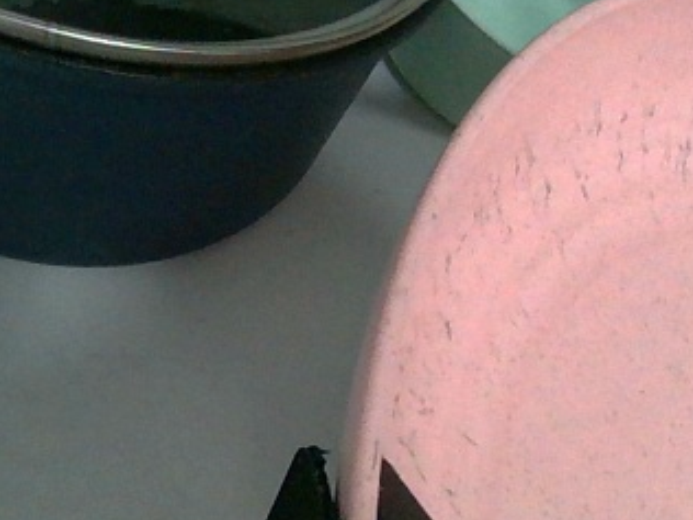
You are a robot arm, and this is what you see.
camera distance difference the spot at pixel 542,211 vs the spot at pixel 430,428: 0.027 meters
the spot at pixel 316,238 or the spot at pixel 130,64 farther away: the spot at pixel 316,238
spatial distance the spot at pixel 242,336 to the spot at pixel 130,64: 0.099 meters
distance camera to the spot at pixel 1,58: 0.134 meters
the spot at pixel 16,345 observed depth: 0.198 meters
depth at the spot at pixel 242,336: 0.224 meters
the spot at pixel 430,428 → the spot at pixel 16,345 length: 0.115 meters
